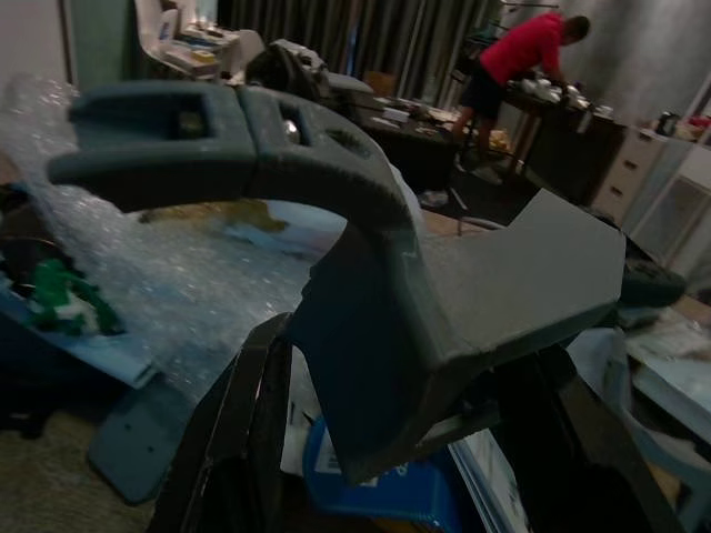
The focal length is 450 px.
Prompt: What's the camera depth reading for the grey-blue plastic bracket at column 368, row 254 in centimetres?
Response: The z-distance from the camera to the grey-blue plastic bracket at column 368, row 254 is 7.3cm.

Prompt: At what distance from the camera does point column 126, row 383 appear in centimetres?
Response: Point column 126, row 383 has a depth from the camera of 22.0cm.

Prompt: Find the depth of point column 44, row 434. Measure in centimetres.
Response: The camera is separated from point column 44, row 434 by 25.3cm.

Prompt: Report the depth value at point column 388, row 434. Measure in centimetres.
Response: Measured from the camera, point column 388, row 434 is 7.5cm away.

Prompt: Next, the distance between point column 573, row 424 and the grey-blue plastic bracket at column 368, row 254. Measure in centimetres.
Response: The 3D distance between point column 573, row 424 and the grey-blue plastic bracket at column 368, row 254 comes to 4.2cm.

